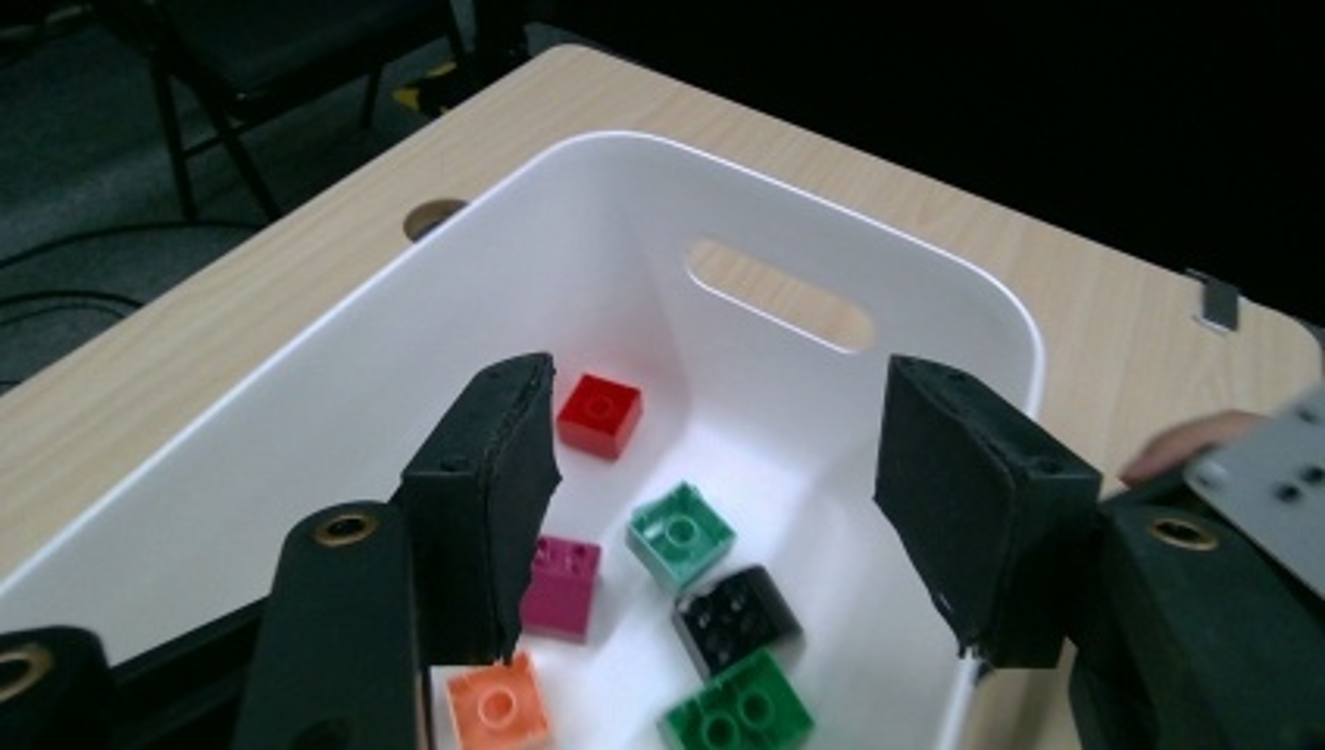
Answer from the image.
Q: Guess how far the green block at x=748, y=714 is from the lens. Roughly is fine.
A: 25 centimeters
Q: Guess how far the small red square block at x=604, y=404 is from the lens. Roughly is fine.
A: 33 centimeters
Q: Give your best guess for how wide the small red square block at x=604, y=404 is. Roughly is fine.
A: 3 centimeters
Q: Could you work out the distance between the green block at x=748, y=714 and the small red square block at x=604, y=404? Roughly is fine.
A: 15 centimeters
